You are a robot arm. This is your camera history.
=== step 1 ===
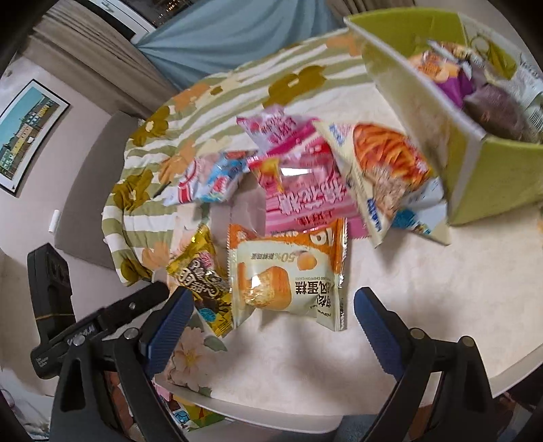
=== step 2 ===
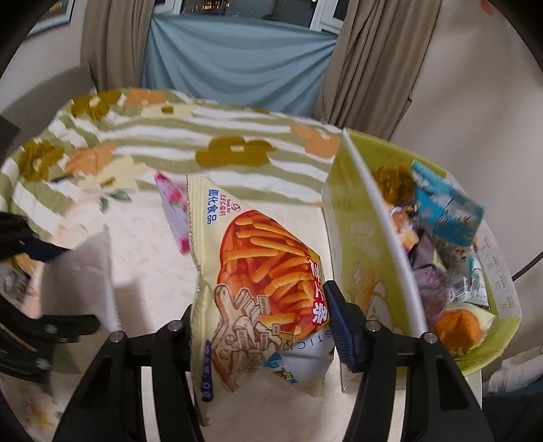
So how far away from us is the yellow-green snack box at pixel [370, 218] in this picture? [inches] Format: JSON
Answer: {"value_in": 6.5}
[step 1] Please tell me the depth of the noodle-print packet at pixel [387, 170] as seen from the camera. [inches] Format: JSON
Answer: {"value_in": 4.8}
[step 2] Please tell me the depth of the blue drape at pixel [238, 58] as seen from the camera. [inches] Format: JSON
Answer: {"value_in": 37.6}
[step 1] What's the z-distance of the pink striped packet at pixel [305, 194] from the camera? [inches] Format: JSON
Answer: {"value_in": 7.4}
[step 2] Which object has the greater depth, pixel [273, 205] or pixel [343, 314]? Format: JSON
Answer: {"value": "pixel [273, 205]"}
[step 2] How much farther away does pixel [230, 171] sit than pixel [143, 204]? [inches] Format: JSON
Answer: {"value_in": 13.5}
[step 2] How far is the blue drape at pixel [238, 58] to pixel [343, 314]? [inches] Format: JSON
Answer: {"value_in": 57.0}
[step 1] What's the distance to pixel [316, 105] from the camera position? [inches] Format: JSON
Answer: {"value_in": 20.6}
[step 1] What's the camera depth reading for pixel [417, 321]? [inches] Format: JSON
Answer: {"value_in": 5.6}
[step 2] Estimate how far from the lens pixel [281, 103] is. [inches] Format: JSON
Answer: {"value_in": 47.9}
